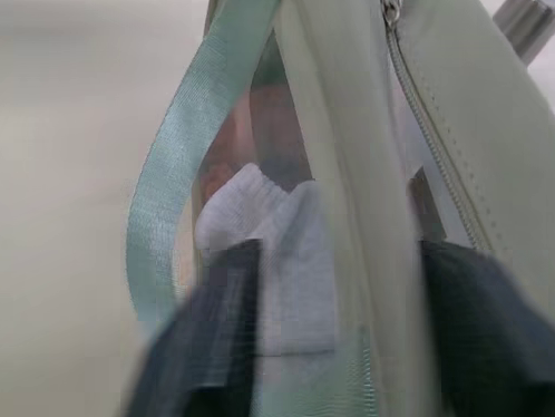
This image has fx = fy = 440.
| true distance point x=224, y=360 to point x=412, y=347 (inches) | 1.3 |
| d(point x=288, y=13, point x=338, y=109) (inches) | 1.4 |
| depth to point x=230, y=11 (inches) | 5.5 |
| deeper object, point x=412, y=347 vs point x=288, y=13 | point x=288, y=13 |
